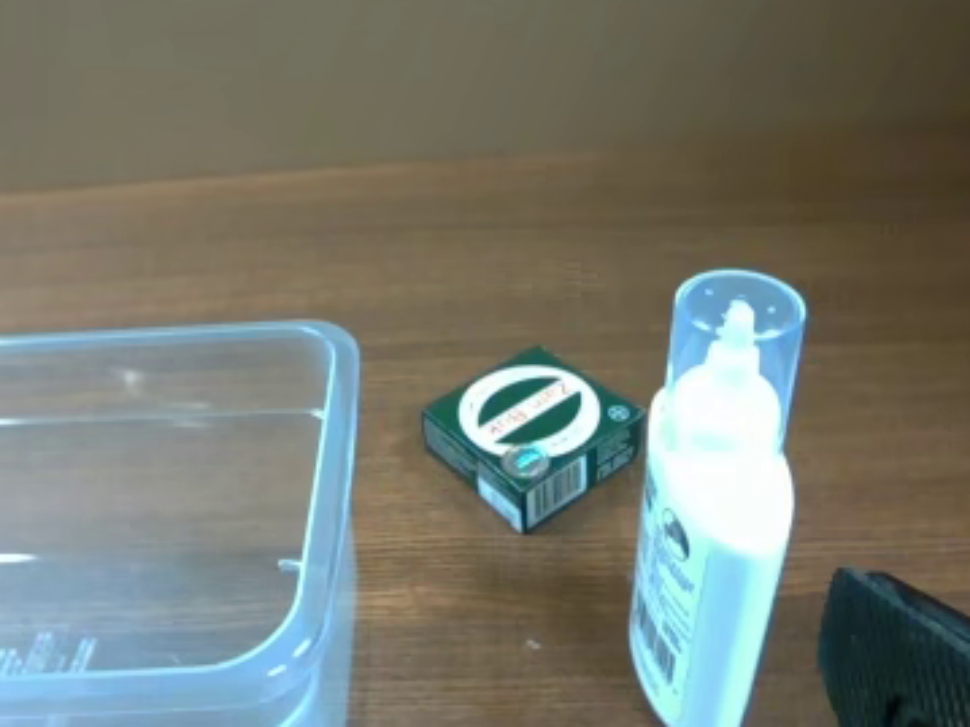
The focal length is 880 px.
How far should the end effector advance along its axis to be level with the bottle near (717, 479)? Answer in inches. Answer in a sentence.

In the pointing direction, the distance still to close between the jaws and the bottle near (717, 479) is 4.0 inches.

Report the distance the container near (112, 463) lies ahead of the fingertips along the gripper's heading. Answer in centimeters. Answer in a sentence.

Counting only the direction the gripper points, the container near (112, 463) is ahead of the jaw tips by 24.3 centimeters.

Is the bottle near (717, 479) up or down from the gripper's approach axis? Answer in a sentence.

In the gripper's frame, the vertical direction toward the bottle near (717, 479) is down.

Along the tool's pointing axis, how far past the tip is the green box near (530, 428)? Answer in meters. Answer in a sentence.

In the gripper's forward direction, the gap from the tips to the green box near (530, 428) measures 0.216 meters.

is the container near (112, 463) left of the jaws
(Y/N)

Y

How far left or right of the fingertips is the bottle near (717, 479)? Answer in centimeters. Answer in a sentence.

Taken left-right from the claw, the bottle near (717, 479) is located 7.1 centimeters to the right.

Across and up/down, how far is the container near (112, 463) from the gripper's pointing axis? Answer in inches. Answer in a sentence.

The alignment correction needed for the container near (112, 463) in the end effector's frame is 5.4 inches to the left and 6.2 inches down.

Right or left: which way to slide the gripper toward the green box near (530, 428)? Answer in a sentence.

To reach the green box near (530, 428), the hand has to go right.

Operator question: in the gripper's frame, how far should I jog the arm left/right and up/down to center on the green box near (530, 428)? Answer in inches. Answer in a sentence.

The in-plane displacement from the gripper axis to the green box near (530, 428) amounts to 1.6 inches to the right and 4.7 inches down.

